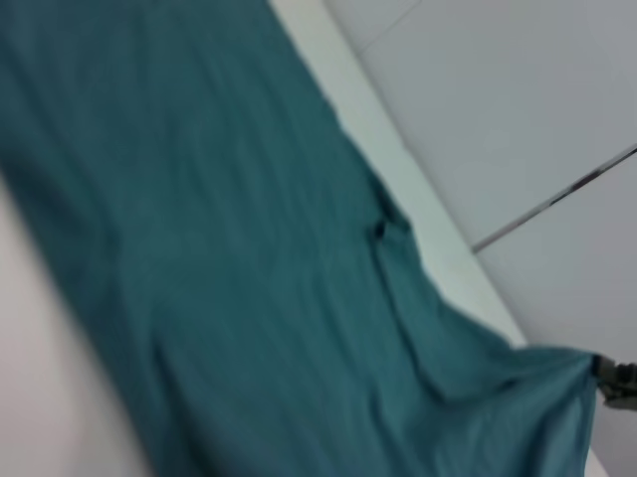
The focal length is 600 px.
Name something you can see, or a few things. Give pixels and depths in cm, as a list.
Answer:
- cloth (250, 258): 35.6 cm

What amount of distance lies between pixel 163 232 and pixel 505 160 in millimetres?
711

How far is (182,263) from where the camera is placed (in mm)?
302

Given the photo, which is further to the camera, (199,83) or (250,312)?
(199,83)

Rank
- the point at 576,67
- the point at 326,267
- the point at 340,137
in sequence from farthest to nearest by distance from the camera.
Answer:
1. the point at 576,67
2. the point at 340,137
3. the point at 326,267

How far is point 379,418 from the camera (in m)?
0.37

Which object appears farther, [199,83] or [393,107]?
[393,107]

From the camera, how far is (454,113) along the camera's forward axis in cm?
94.7

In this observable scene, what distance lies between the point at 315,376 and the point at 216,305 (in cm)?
7.5

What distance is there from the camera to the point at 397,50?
99.8 centimetres

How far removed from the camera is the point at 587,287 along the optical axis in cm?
84.7

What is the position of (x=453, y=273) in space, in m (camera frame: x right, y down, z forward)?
(0.173, 0.038, 0.743)

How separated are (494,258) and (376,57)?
38.8 cm

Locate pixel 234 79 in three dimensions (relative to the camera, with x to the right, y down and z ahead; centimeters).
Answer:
(-6.3, -13.3, 49.5)

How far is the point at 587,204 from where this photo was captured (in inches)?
33.49

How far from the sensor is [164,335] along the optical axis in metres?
0.26

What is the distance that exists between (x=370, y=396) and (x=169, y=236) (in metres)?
0.16

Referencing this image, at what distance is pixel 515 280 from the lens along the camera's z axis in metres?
0.89
